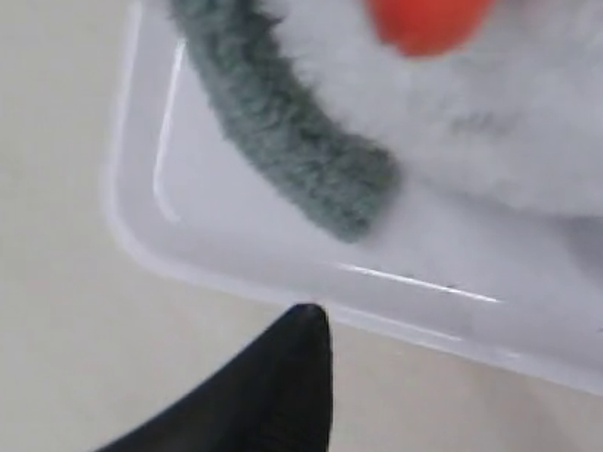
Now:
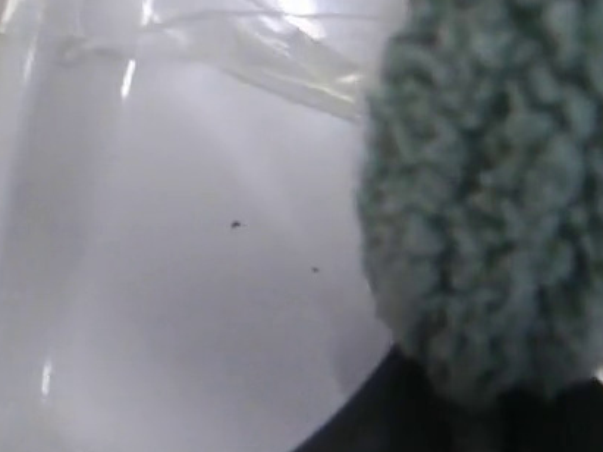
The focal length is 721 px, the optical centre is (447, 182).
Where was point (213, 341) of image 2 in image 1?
[221, 147]
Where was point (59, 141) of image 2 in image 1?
[154, 33]
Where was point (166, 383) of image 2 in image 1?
[196, 168]
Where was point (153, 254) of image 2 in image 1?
[194, 96]
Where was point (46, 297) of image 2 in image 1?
[142, 115]
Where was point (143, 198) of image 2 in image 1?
[191, 65]
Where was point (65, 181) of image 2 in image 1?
[155, 54]
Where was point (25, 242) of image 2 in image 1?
[135, 86]
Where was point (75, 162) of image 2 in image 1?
[160, 44]
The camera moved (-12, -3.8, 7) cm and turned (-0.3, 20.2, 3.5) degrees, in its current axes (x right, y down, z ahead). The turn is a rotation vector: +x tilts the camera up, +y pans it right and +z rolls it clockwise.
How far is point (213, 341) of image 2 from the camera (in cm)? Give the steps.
Same point in image 1: (221, 147)
Lens distortion: small
With the camera's turn undone = (221, 147) rotated by (0.3, -20.2, -3.5) degrees = (-111, 161)
Shift in x = -111 - 213 = -324 px
Pixels from centre = -111 - 447 = -558 px
Depth = (focal length * move right - pixels from centre * move ahead) / shift = (721 * (-12) - (-558) * 7) / (-324) = (-8652 - (-3906)) / (-324) = -4746 / (-324) = 14.6 cm
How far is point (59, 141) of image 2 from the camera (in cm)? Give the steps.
Same point in image 1: (154, 33)
Lens distortion: small
With the camera's turn undone = (154, 33) rotated by (0.3, -20.2, -3.5) degrees = (-222, 22)
Shift in x = -222 - 59 = -281 px
Pixels from centre = -222 - 447 = -669 px
Depth = (focal length * move right - pixels from centre * move ahead) / shift = (721 * (-12) - (-669) * 7) / (-281) = (-8652 - (-4683)) / (-281) = -3969 / (-281) = 14.1 cm
